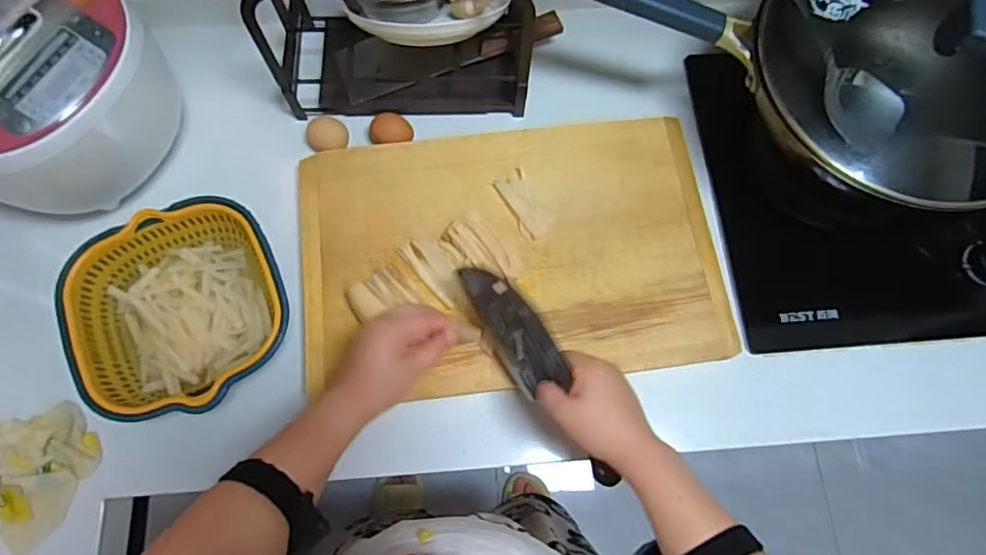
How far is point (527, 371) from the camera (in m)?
0.512
